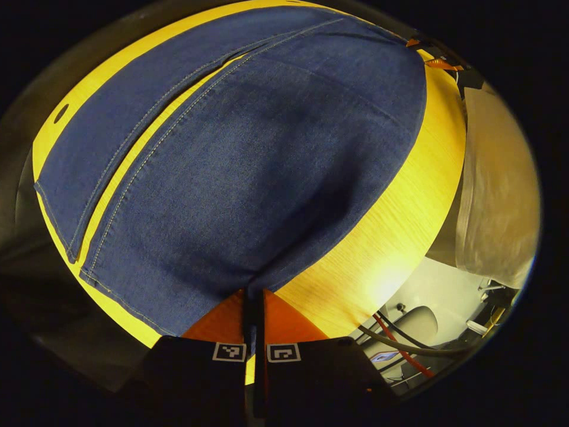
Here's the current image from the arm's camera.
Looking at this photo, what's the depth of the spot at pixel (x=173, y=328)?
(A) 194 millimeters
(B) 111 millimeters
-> B
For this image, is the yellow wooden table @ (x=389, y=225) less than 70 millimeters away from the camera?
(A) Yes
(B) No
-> B
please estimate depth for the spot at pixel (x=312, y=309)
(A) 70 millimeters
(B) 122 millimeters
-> B
